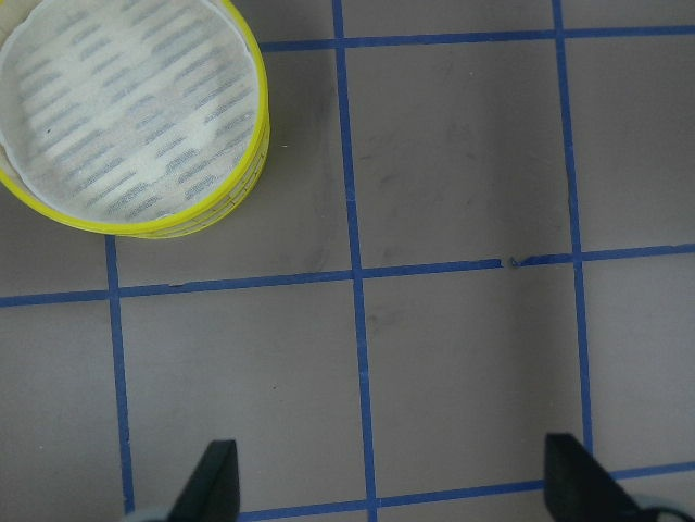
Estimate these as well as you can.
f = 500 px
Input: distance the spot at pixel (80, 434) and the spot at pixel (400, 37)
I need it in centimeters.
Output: The spot at pixel (80, 434) and the spot at pixel (400, 37) are 51.7 cm apart.
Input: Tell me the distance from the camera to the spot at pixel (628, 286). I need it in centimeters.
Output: The depth at the spot at pixel (628, 286) is 54.4 cm.
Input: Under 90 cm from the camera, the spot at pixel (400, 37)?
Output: yes
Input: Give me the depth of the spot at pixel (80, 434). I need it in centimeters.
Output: The camera is separated from the spot at pixel (80, 434) by 49.9 cm.
